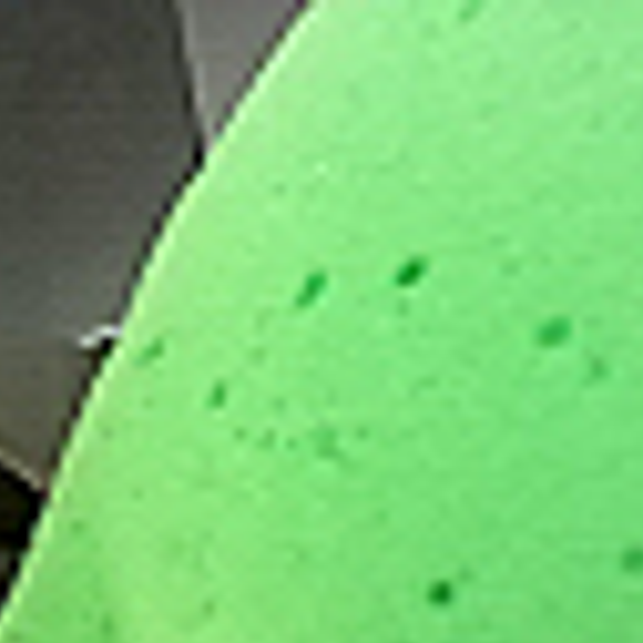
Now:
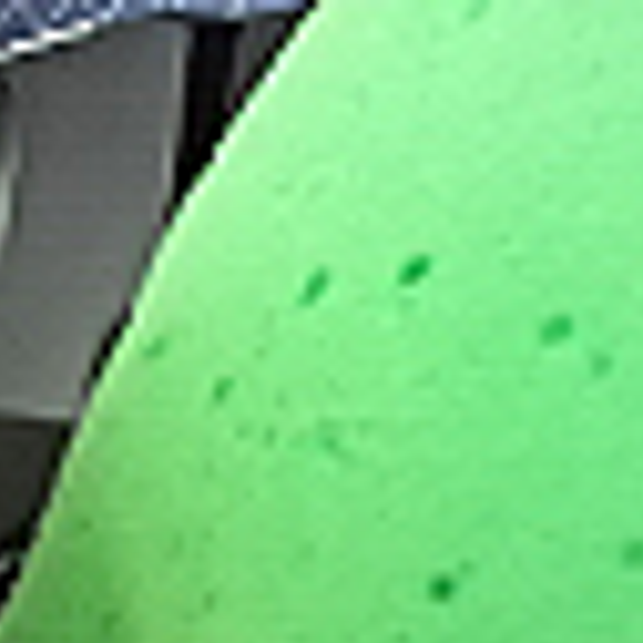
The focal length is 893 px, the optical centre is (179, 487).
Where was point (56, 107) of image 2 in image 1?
out of view
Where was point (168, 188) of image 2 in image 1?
out of view
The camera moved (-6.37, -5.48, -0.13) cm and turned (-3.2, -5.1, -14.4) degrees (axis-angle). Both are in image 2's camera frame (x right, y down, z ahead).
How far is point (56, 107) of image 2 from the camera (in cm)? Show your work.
Same point in image 1: out of view, so can't triangulate
Depth by eye ≈ 56.5 cm
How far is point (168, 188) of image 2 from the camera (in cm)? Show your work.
Same point in image 1: out of view, so can't triangulate
Depth by eye ≈ 51.6 cm
